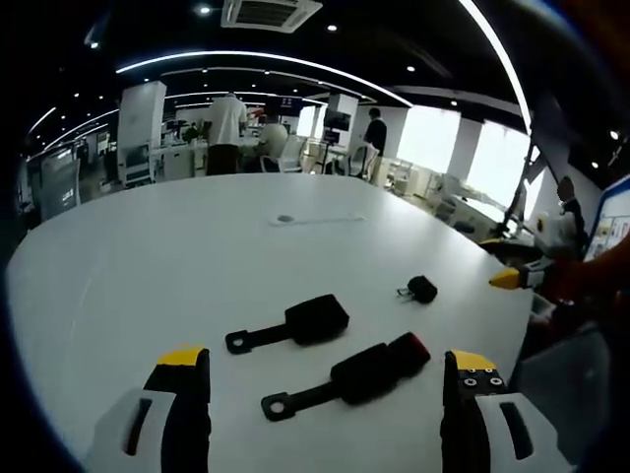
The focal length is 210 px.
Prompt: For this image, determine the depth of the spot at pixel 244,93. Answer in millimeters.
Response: 4430

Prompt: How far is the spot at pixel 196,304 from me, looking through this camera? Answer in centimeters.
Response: 25.8

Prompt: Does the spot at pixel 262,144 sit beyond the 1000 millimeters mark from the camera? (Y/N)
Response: Y.

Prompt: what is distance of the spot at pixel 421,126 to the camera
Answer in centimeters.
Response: 411.4

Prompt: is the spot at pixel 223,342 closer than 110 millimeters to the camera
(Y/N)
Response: N.

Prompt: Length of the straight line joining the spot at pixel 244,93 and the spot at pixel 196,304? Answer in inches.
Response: 261.7

